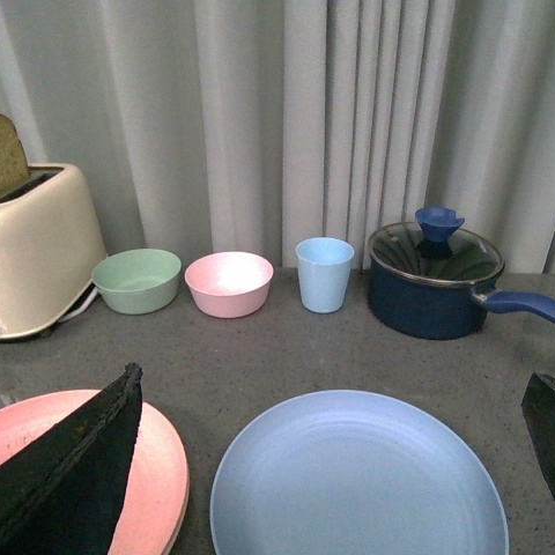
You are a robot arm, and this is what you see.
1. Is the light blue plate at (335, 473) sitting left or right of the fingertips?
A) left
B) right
B
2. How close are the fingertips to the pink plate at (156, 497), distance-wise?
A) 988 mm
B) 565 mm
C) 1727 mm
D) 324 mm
D
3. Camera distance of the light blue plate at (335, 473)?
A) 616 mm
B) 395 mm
B
